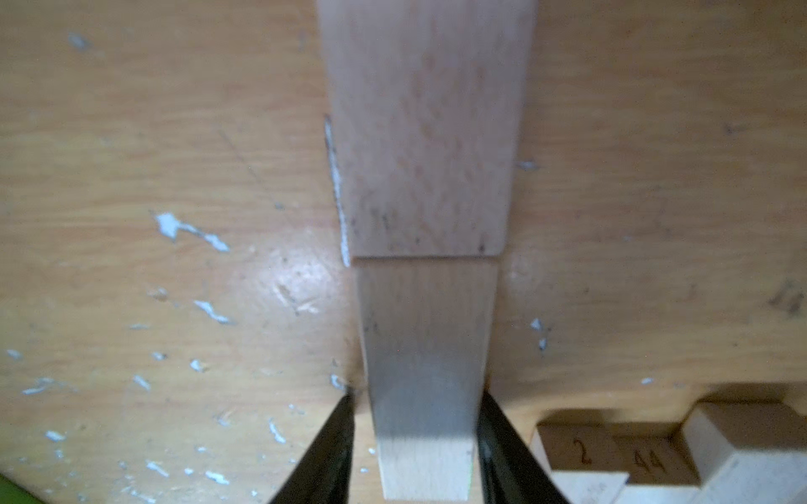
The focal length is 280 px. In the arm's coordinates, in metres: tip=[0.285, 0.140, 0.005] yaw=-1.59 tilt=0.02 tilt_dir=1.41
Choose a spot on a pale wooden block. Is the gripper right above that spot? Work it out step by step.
Pale wooden block: pixel (576, 452)
Where the gripper would land: (406, 411)
Error right in the image ~ 0.053 m
Error up in the image ~ -0.005 m
Image right, in the arm's axes = (cos(yaw), sin(yaw)) = (cos(-1.59), sin(-1.59)) = (-0.019, -1.000)
Image up, in the arm's axes = (-sin(yaw), cos(yaw)) = (1.000, -0.019)
Move = error right * image right + error up * image up = 0.053 * (-0.019, -1.000) + (-0.005) * (1.000, -0.019) = (-0.006, -0.053) m
Target = tip + move = (0.285, 0.140) + (-0.006, -0.053) = (0.279, 0.087) m
Length of the move = sqrt((-0.006)**2 + (-0.053)**2) = 0.053 m
Lined up (within 0.02 m)? 0.053 >= 0.02, so no
